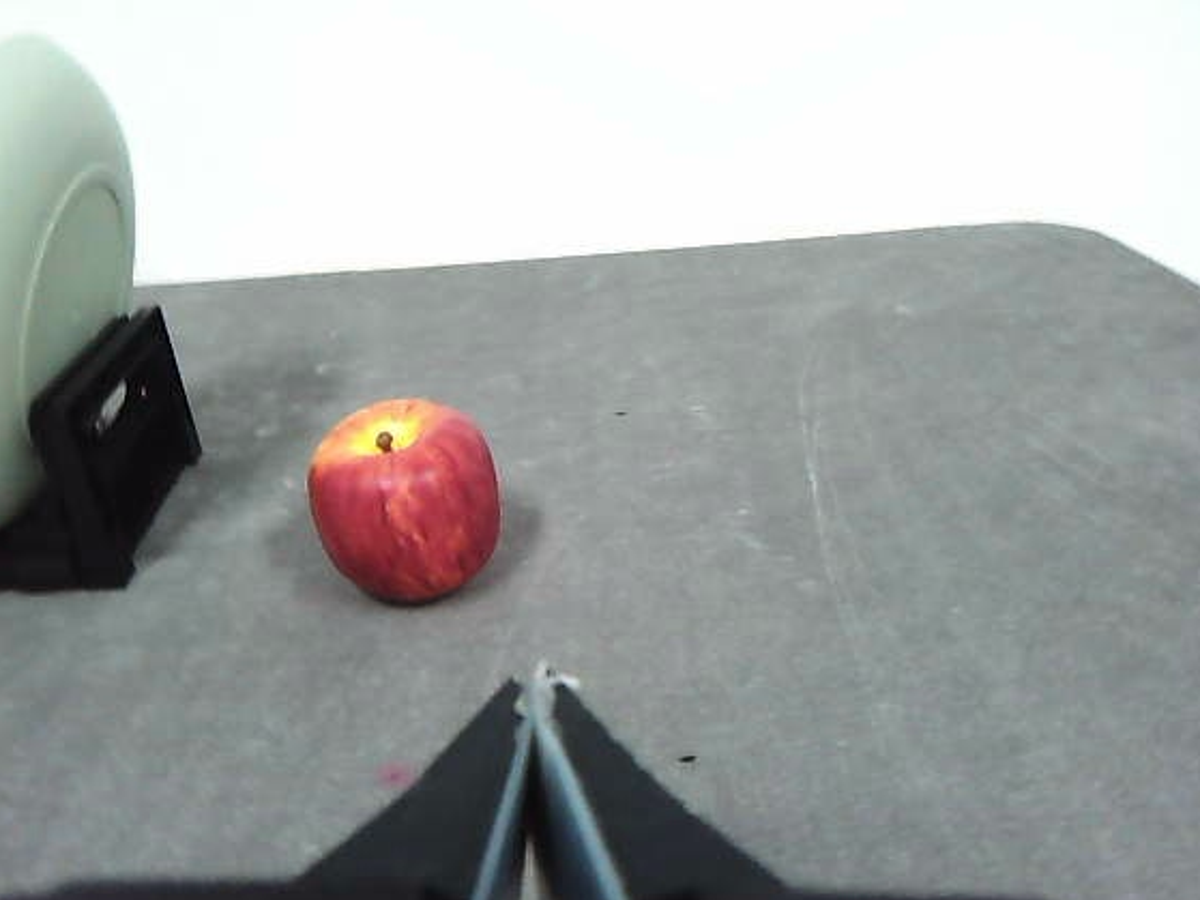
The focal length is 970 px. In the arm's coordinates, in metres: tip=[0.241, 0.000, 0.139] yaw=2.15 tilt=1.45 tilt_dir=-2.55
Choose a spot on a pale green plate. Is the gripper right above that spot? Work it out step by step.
Pale green plate: pixel (3, 280)
Going straight down, the gripper lands: below the picture
Gap right in the picture: about -0.181 m
Gap up in the picture: about 0.226 m
Picture right, in the arm's axes = (cos(yaw), sin(yaw)) = (cos(2.15), sin(2.15)) = (-0.547, 0.837)
Picture up, in the arm's axes = (-sin(yaw), cos(yaw)) = (-0.837, -0.547)
Move = gap right * picture right + gap up * picture up = -0.181 * (-0.547, 0.837) + 0.226 * (-0.837, -0.547) = (-0.090, -0.275) m
Goal = tip + move = (0.241, 0.000) + (-0.090, -0.275) = (0.151, -0.275) m
Distance to move = sqrt((-0.090)^2 + (-0.275)^2) = 0.289 m
Lined up (within 0.02 m)? 0.289 >= 0.02, so no
